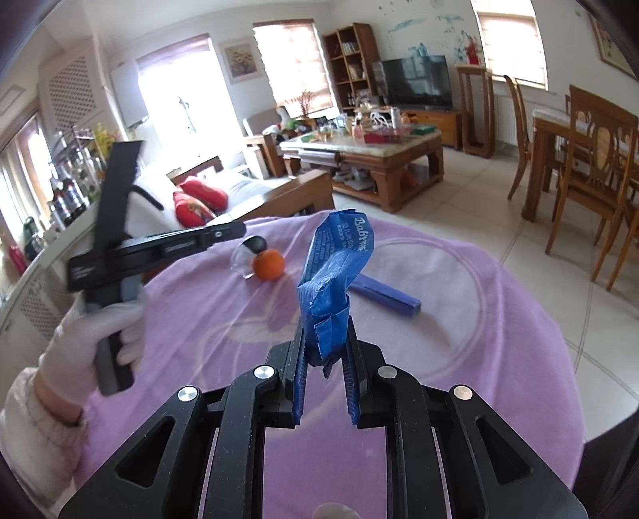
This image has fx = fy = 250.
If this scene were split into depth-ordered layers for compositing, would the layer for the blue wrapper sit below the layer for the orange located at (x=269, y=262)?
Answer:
No
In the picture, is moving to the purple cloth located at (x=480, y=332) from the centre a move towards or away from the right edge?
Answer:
Towards
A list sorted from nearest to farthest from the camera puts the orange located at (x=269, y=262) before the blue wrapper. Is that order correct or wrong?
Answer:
Wrong
